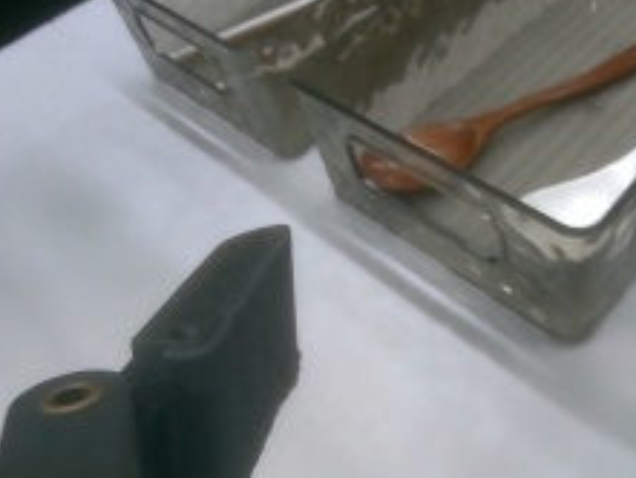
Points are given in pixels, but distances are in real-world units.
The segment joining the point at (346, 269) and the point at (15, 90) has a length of 30.1 cm.
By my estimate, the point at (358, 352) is 26.8 cm from the camera.
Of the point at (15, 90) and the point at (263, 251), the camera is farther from the point at (15, 90).
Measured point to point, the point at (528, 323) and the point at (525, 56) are 18.1 cm apart.
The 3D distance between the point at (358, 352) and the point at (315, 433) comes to 3.7 cm.
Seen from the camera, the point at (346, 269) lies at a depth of 29.7 cm.
